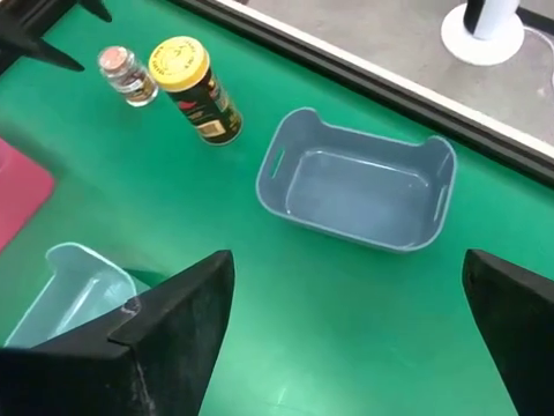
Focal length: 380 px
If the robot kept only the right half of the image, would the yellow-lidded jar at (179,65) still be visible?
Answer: no
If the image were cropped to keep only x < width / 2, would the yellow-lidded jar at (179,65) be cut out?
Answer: no
